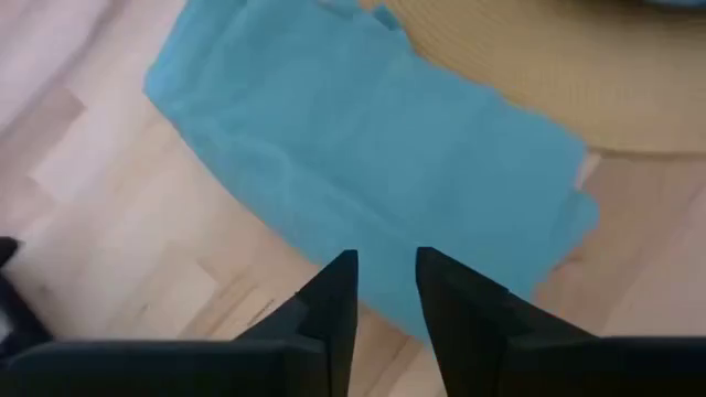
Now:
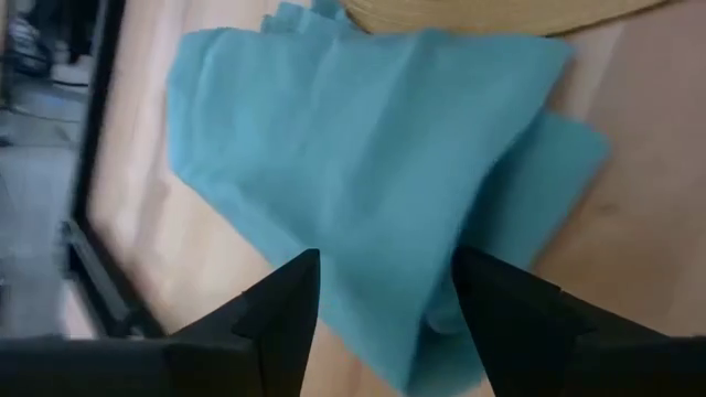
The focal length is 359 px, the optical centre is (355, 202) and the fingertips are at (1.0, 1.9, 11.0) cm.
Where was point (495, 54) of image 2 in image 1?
[543, 129]
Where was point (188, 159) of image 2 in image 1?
[180, 94]
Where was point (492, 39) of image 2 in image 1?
[541, 117]
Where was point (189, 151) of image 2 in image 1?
[186, 87]
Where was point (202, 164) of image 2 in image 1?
[203, 108]
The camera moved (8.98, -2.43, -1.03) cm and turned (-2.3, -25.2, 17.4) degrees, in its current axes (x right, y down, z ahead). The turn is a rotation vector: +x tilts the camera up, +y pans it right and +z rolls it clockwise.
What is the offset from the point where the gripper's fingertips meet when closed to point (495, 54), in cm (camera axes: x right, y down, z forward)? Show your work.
Match in image 1: (543, 129)
Lens distortion: small
Without the rotation = (543, 129) rotated by (2.3, 25.2, -17.4) degrees = (774, -30)
Disparity in x = 774 - 495 = 279 px
Pixels from centre = 774 - 355 = 419 px
Depth = (focal length * move right - pixels from centre * move ahead) / disparity = (359 * 8.98 - 419 * (-1.03)) / 279 = (3223.82 - (-431.57)) / 279 = 3655.39 / 279 = 13.1 cm
Right of the camera = (x - centre x) * depth / focal length = (495 - 355) * 13.1 / 359 = 5.1 cm
Down from the camera = (y - centre y) * depth / focal length = (54 - 202) * 13.1 / 359 = -5.4 cm
Offset = (right, down, depth) - fingertips = (5.1, -5.4, 13.1) - (1.0, 1.9, 11.0) = (4.1, -7.3, 2.1) cm
Would closing now pinch that exact spot? no
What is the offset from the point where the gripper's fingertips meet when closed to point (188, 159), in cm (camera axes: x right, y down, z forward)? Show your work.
Match in image 1: (180, 94)
Lens distortion: small
Without the rotation = (180, 94) rotated by (2.3, 25.2, -17.4) degrees = (324, 121)
Disparity in x = 324 - 188 = 136 px
Pixels from centre = 324 - 355 = -31 px
Depth = (focal length * move right - pixels from centre * move ahead) / disparity = (359 * 8.98 - (-31) * (-1.03)) / 136 = (3223.82 - 31.93) / 136 = 3191.89 / 136 = 23.5 cm
Right of the camera ≈ -11.1 cm
Down from the camera ≈ -2.8 cm
Offset = (right, down, depth) - fingertips = (-11.1, -2.8, 23.5) - (1.0, 1.9, 11.0) = (-12.1, -4.7, 12.5) cm
Would closing now pinch that exact spot? no
